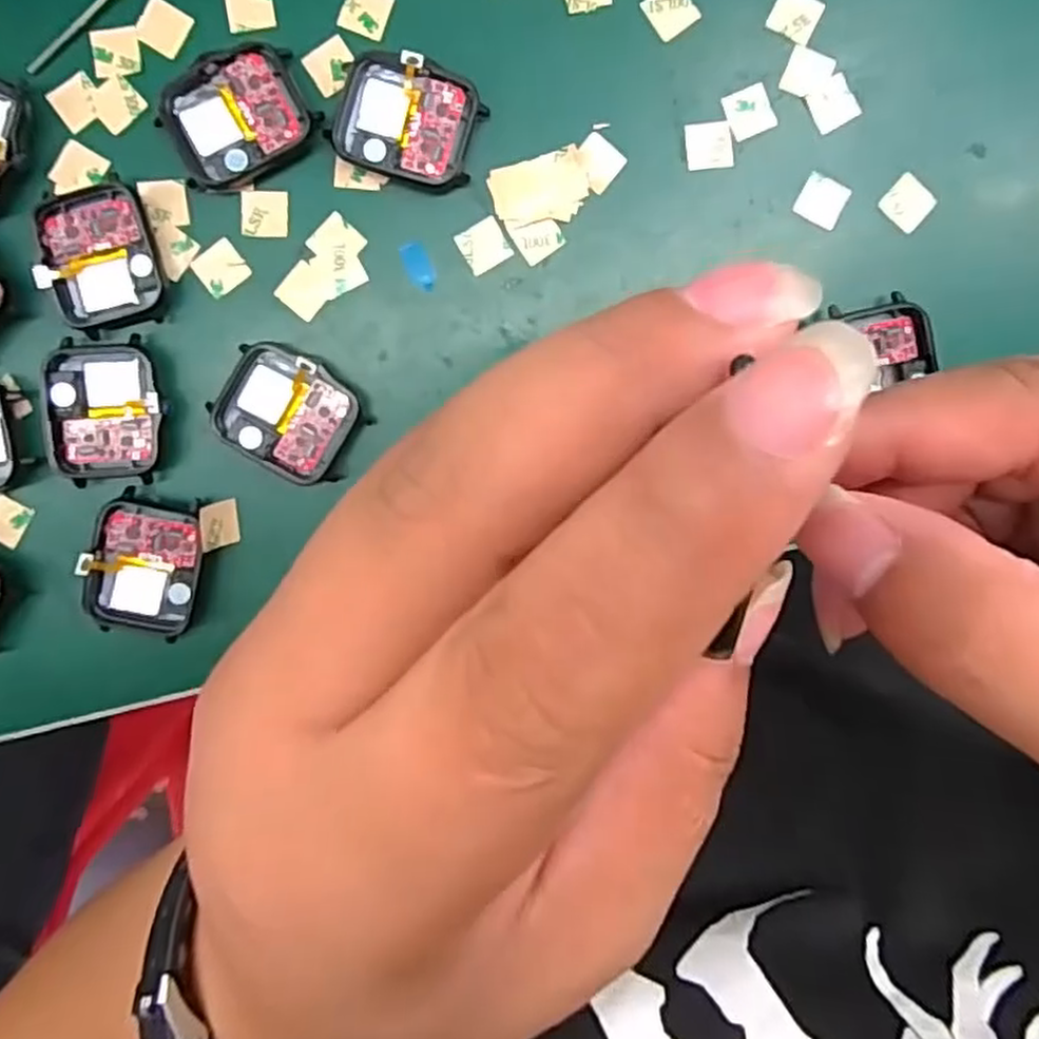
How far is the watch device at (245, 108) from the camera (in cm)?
24.3
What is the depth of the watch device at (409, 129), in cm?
24.4
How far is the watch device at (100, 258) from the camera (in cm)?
24.3
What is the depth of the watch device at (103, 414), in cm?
24.6
